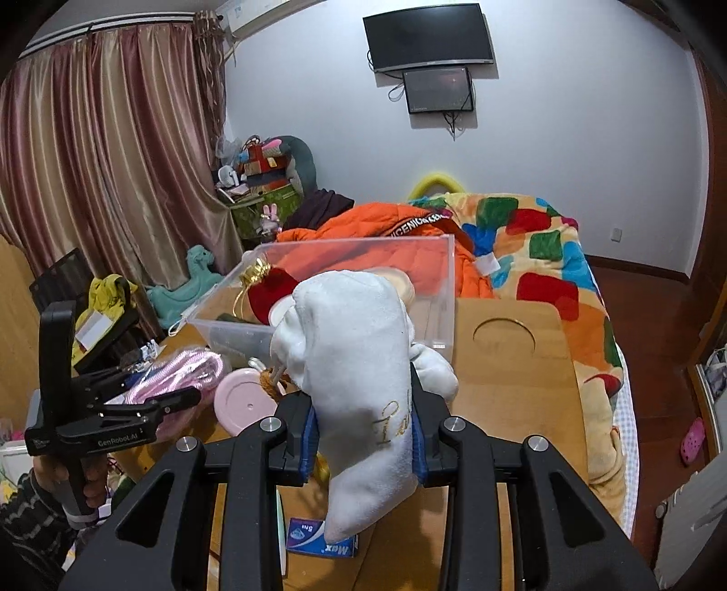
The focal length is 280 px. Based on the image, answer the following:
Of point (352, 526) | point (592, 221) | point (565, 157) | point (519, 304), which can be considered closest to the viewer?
point (352, 526)

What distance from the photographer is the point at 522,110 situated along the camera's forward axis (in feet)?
3.714

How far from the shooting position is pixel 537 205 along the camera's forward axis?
0.752 m

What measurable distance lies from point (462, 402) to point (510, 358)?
0.072m

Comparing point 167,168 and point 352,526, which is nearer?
point 352,526

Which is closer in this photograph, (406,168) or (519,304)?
(519,304)

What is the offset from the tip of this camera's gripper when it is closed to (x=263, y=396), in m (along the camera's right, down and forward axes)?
(-0.074, 0.036, 0.071)

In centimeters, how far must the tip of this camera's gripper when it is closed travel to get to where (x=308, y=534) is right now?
12.5

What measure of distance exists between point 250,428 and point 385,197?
1929 millimetres

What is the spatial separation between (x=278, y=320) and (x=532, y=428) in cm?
26.3

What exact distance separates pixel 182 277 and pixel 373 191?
1.498 metres

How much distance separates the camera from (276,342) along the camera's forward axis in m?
0.107

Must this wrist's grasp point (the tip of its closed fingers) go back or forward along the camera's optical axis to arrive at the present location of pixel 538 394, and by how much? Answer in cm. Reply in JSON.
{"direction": "forward", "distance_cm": 7.2}

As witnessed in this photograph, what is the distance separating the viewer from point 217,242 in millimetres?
1850

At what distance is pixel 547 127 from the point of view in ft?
3.686

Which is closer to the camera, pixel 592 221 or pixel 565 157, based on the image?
pixel 565 157

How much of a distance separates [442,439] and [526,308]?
0.922ft

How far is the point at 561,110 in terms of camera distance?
1.008 metres

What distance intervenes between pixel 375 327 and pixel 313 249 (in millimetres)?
269

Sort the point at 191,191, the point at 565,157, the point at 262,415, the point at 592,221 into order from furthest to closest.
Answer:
the point at 191,191, the point at 592,221, the point at 565,157, the point at 262,415

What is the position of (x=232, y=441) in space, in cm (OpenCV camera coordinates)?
(-3.8, 4.3, 7.2)

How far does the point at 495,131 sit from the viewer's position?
50.94 inches

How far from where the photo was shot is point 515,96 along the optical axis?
1.100 meters

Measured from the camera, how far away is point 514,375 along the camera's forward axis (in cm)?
22.4

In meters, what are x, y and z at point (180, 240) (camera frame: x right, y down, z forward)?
(-1.280, -0.440, 1.696)

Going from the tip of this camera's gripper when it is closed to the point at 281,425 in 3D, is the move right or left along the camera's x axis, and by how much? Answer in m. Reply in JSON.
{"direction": "left", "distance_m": 0.024}

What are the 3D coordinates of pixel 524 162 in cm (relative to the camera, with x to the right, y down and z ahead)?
(100.2, -83.8, 132.7)
